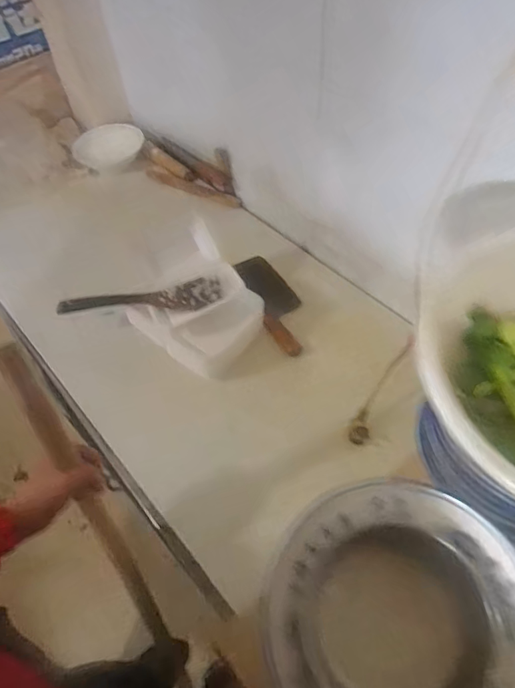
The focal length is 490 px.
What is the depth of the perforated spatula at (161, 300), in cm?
92.4
